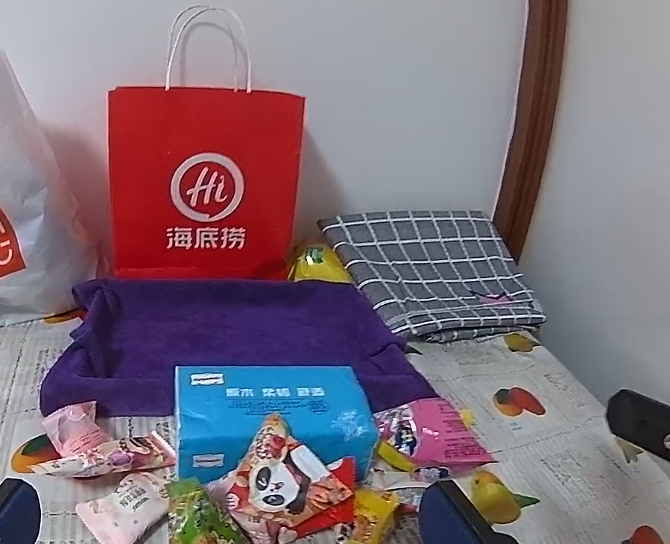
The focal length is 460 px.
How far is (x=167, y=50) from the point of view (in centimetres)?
52.7

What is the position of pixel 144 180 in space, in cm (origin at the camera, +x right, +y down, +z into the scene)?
(-20.9, -10.9, 48.0)

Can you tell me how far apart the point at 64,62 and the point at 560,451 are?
74.5 cm

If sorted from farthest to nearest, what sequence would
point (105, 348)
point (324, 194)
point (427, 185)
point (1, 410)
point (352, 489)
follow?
point (427, 185) > point (324, 194) > point (105, 348) > point (1, 410) > point (352, 489)

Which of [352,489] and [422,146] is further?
[422,146]

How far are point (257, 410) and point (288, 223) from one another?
0.985 feet

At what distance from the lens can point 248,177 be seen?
1.725ft

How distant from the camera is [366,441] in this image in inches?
13.11

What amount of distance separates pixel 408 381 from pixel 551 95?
2.045 feet

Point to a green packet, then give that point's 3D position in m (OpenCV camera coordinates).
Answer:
[207, 536], at (-0.070, 0.155, 0.229)

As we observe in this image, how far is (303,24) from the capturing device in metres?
0.584

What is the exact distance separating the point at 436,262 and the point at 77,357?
528 mm

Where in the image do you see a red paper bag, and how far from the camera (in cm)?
(205,176), 50.5 cm

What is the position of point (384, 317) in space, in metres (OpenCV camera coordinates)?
(0.062, 0.055, 0.563)

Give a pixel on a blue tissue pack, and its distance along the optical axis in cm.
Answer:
[219,420], 30.6 cm

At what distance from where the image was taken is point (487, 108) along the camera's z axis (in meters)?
0.763

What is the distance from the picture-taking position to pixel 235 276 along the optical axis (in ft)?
1.879

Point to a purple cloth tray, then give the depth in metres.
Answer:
[229, 335], 0.506 metres

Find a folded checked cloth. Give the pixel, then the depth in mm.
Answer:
[431,267], 692 mm

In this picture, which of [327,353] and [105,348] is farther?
[327,353]

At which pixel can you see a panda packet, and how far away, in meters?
(282,491), 0.269 meters

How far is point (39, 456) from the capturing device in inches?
11.28

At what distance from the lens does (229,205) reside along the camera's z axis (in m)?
0.531
